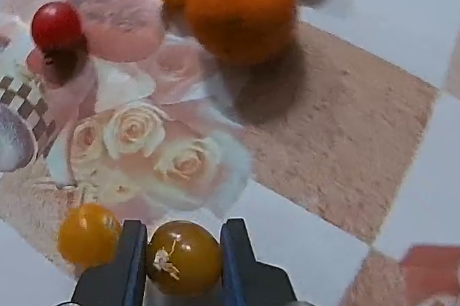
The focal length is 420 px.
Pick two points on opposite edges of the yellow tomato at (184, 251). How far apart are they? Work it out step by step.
Actual span ≈ 2.2 cm
Endpoints: (184, 221), (184, 297)
Span in pixels = 297 − 221 = 76 px
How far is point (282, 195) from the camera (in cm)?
13.5
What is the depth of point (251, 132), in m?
0.144
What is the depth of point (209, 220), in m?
0.138
